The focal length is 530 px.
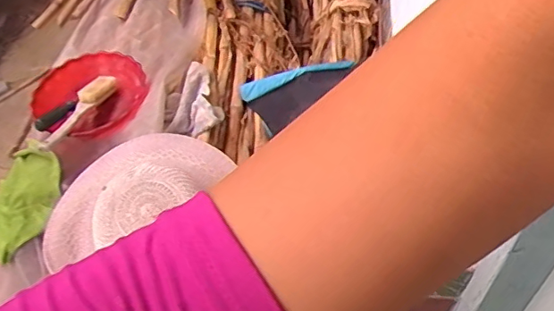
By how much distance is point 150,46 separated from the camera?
1.127 m

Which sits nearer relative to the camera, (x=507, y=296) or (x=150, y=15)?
(x=507, y=296)

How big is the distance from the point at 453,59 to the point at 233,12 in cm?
103.5

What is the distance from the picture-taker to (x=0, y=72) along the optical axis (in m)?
2.343

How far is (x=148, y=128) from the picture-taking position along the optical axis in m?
0.894

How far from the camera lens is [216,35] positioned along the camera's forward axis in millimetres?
1124

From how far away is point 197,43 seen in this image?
45.22 inches

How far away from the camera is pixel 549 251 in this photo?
526 millimetres

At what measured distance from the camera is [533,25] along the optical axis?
0.147 meters

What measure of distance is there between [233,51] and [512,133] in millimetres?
981

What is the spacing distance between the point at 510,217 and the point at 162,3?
1.254m

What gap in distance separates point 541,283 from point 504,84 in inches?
19.99

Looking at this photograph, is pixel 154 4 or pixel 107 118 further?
pixel 154 4

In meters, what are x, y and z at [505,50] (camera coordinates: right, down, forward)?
(0.064, -0.030, 0.151)

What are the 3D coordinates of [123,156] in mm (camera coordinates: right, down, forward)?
(-260, 2, 906)

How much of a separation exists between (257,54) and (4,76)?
164.3 centimetres

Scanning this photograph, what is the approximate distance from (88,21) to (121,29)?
9.1cm

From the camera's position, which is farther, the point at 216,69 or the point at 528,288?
the point at 216,69

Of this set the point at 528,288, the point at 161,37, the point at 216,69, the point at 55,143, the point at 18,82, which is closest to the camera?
the point at 528,288

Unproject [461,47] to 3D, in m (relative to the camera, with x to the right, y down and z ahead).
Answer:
(0.054, -0.031, 0.155)

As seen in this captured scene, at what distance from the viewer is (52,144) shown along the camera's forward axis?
36.32 inches

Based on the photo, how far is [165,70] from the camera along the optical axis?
1013 millimetres

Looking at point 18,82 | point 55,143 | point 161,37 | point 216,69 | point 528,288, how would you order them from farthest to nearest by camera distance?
1. point 18,82
2. point 161,37
3. point 216,69
4. point 55,143
5. point 528,288
